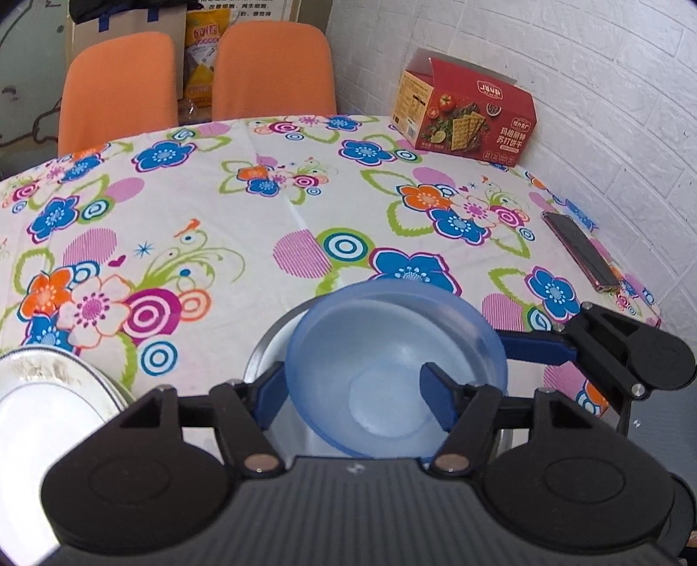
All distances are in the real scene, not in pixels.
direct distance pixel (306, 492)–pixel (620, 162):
60.9 cm
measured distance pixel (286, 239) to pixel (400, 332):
17.4 cm
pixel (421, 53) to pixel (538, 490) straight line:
58.9 cm
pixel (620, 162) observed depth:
38.0 cm
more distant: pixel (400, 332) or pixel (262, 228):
pixel (262, 228)
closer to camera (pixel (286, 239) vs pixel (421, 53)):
pixel (286, 239)
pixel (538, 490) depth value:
4.7 cm
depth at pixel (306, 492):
5.2 cm
